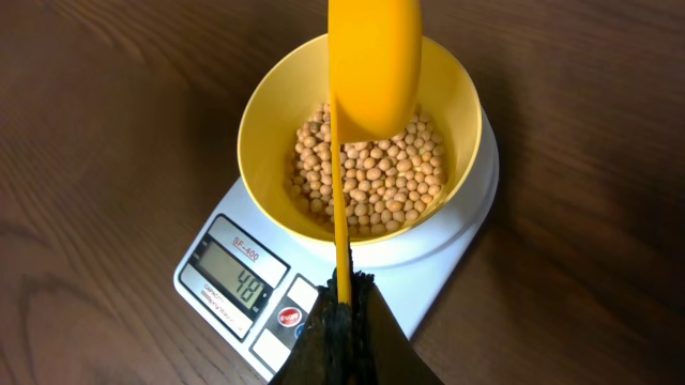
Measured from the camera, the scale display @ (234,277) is 0.23 m away.
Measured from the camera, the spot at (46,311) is 0.27 m away.
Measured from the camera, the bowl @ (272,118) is 0.20 m away.
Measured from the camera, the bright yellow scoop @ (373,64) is 0.11 m away.
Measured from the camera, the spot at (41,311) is 0.27 m away.
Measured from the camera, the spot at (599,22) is 0.25 m away.
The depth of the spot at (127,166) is 0.31 m.
